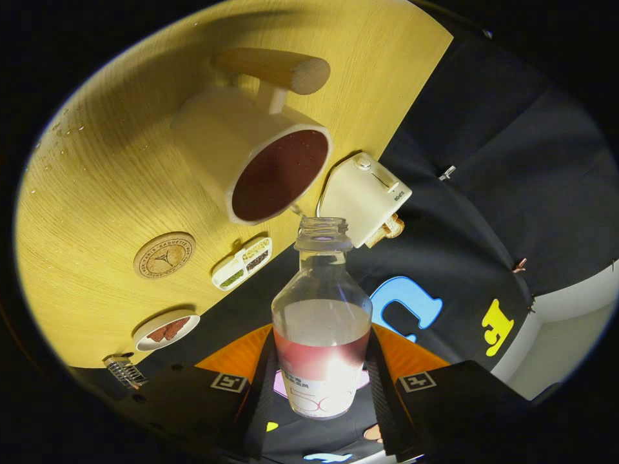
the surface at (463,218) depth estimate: 94.7 cm
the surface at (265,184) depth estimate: 14.8 cm
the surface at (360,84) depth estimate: 25.5 cm
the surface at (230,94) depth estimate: 10.5 cm
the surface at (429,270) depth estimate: 79.5 cm
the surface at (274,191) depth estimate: 14.7 cm
